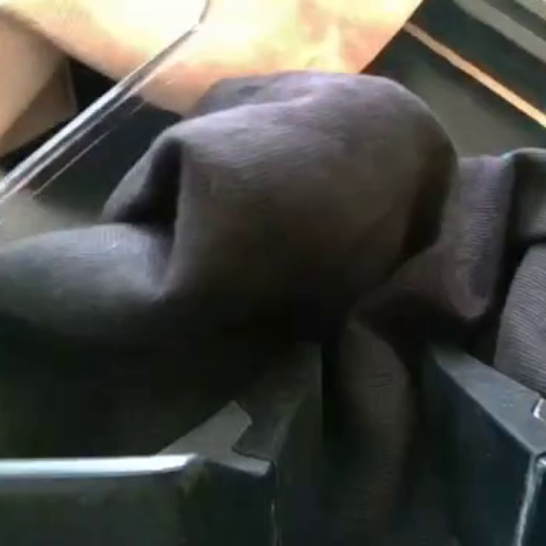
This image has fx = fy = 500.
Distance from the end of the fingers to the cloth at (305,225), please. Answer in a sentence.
Measured from the fingertips, the cloth at (305,225) is 0.037 m away.
